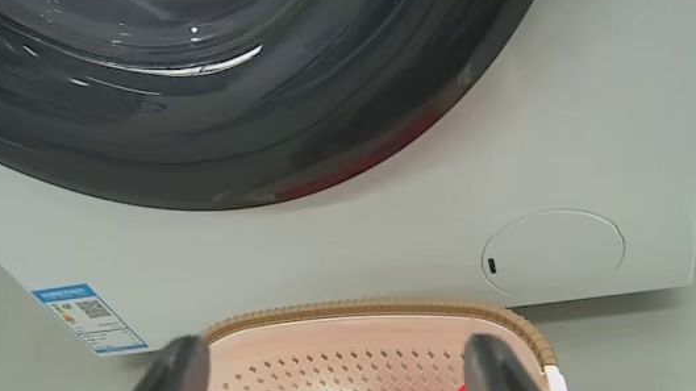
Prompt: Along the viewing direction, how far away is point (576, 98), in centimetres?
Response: Close to 42.6 cm.

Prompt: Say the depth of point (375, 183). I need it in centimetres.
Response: Its depth is about 48.6 cm.

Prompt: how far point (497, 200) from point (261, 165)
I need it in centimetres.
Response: Approximately 17.5 cm.

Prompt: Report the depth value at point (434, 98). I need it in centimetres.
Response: About 39.6 cm from the camera.

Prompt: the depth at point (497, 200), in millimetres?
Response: Approximately 484 mm.

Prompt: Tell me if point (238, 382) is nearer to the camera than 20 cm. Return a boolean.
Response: False

